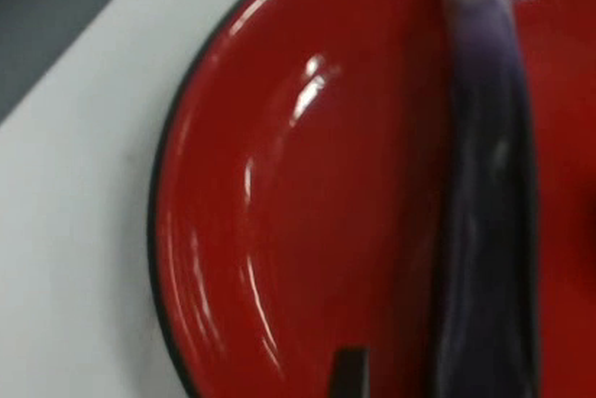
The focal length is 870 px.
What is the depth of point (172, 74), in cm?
33.3
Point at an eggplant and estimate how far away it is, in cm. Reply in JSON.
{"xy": [485, 342], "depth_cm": 25.8}
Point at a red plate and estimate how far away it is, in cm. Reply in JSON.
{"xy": [305, 148], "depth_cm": 31.8}
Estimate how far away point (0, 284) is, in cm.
30.4
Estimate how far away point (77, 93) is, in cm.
32.9
